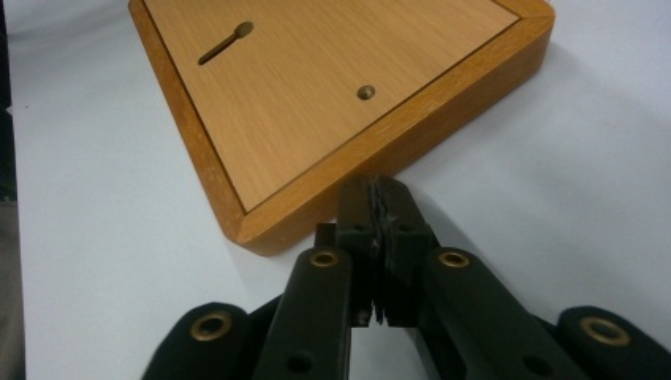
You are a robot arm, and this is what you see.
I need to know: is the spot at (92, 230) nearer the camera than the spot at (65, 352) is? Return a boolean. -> false
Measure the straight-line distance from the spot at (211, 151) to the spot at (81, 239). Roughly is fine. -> about 87 millimeters
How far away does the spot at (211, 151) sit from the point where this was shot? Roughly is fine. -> about 120 millimeters
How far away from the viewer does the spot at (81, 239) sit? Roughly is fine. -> about 154 millimeters
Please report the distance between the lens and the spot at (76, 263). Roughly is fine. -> about 149 millimeters
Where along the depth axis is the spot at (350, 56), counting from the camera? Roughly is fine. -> about 117 millimeters
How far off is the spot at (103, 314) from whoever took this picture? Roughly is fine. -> about 133 millimeters
